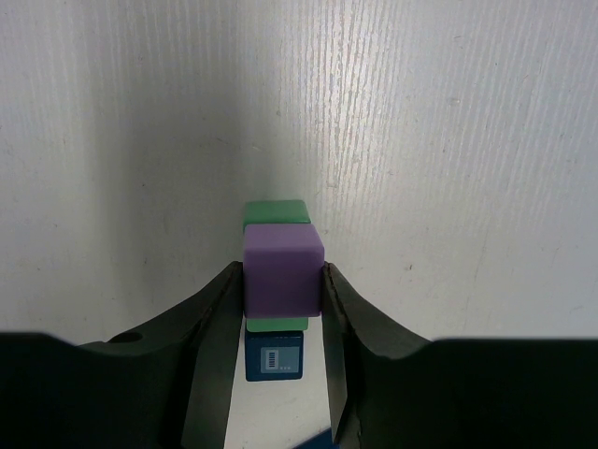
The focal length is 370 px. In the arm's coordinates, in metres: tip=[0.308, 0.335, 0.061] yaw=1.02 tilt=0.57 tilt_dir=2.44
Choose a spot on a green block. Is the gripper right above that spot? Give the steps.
Green block: pixel (290, 210)
Going straight down, the gripper lands at: (283, 270)
Offset right in the image ≈ 0.005 m
Offset up in the image ≈ 0.017 m
Image right, in the arm's axes = (cos(yaw), sin(yaw)) = (cos(1.02), sin(1.02)) = (0.523, 0.852)
Image up, in the arm's axes = (-sin(yaw), cos(yaw)) = (-0.852, 0.523)
Move = offset right × image right + offset up × image up = 0.005 × (0.523, 0.852) + 0.017 × (-0.852, 0.523) = (-0.012, 0.013) m
Goal = tip + move = (0.308, 0.335) + (-0.012, 0.013) = (0.296, 0.348) m
Distance to move = √((-0.012)² + 0.013²) = 0.018 m
Lined up (within 0.02 m)? 0.018 < 0.02, so yes
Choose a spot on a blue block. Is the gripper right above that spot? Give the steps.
Blue block: pixel (273, 353)
Going straight down, the gripper lands at: (283, 270)
Offset right in the image ≈ -0.004 m
Offset up in the image ≈ -0.054 m
Image right, in the arm's axes = (cos(yaw), sin(yaw)) = (cos(1.02), sin(1.02)) = (0.523, 0.852)
Image up, in the arm's axes = (-sin(yaw), cos(yaw)) = (-0.852, 0.523)
Move = offset right × image right + offset up × image up = -0.004 × (0.523, 0.852) + (-0.054) × (-0.852, 0.523) = (0.044, -0.032) m
Goal = tip + move = (0.308, 0.335) + (0.044, -0.032) = (0.352, 0.303) m
Distance to move = √(0.044² + (-0.032)²) = 0.054 m
Lined up (within 0.02 m)? 0.054 ≥ 0.02, so no
